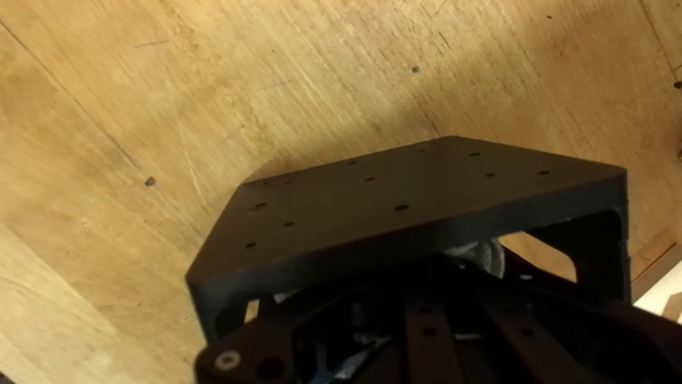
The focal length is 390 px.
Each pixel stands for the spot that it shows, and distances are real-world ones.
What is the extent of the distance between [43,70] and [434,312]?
233 millimetres

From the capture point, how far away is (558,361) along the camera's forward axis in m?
0.08

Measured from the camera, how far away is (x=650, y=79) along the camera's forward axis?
0.26 meters

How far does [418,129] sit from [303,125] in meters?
0.07

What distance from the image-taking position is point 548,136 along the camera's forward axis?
0.26 metres

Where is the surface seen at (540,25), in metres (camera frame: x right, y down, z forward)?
(0.120, -0.102, 0.238)

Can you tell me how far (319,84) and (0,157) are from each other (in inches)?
7.07

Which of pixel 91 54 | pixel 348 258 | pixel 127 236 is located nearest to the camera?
pixel 348 258

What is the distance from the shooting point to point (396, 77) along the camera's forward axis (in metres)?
0.23

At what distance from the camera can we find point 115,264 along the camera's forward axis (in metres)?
0.23

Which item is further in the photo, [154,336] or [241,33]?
[154,336]

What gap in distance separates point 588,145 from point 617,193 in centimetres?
17.0

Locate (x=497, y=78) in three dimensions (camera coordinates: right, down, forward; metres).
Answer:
(0.096, -0.072, 0.241)

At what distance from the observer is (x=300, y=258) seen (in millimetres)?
107

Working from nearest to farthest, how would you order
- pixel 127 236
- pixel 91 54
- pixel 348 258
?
pixel 348 258 < pixel 91 54 < pixel 127 236

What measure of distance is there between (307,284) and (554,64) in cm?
22.3

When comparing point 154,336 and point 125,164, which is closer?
point 125,164

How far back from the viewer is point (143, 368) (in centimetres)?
25.2

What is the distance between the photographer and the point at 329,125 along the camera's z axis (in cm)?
23.4

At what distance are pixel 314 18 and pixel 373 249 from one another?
0.16 m

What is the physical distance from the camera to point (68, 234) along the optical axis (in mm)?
227

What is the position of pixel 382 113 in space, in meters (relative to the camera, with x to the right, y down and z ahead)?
(0.024, -0.049, 0.236)

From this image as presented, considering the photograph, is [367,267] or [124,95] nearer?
[367,267]
